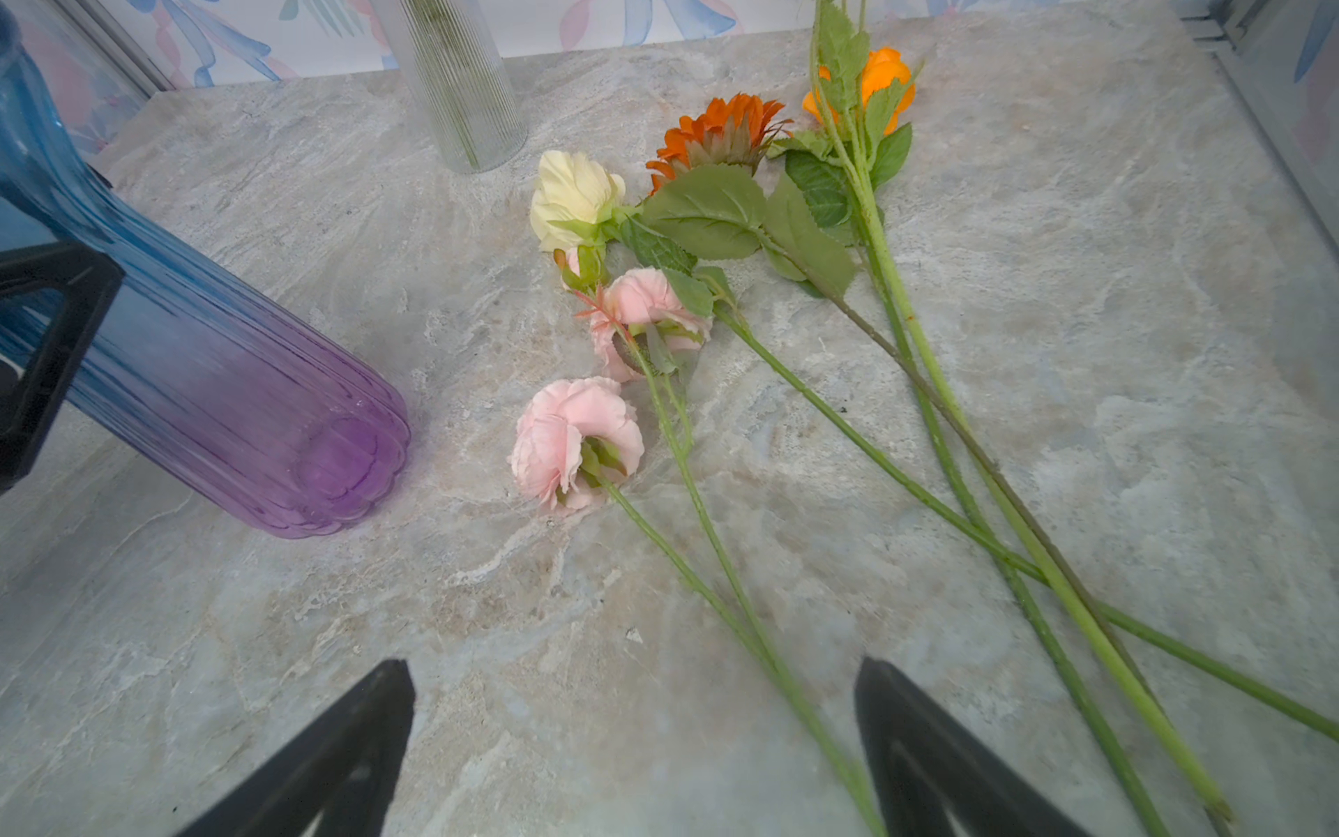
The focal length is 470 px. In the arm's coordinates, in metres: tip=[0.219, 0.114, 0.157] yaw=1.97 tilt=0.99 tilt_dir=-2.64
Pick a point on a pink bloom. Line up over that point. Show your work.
Pink bloom: pixel (574, 411)
Going straight down, the gripper lands at: (678, 693)
Gap right in the image ~ -0.045 m
Gap up in the image ~ 0.122 m
Image right, in the arm's axes = (cos(yaw), sin(yaw)) = (cos(1.97), sin(1.97)) = (-0.389, 0.921)
Image up, in the arm's axes = (-sin(yaw), cos(yaw)) = (-0.921, -0.389)
Move = gap right * image right + gap up * image up = -0.045 * (-0.389, 0.921) + 0.122 * (-0.921, -0.389) = (-0.095, -0.089) m
New position = tip + move = (0.219, 0.114) + (-0.095, -0.089) = (0.124, 0.025) m
Distance to move = sqrt((-0.095)**2 + (-0.089)**2) = 0.130 m
Lined up to begin with (within 0.02 m)? 0.130 >= 0.02, so no
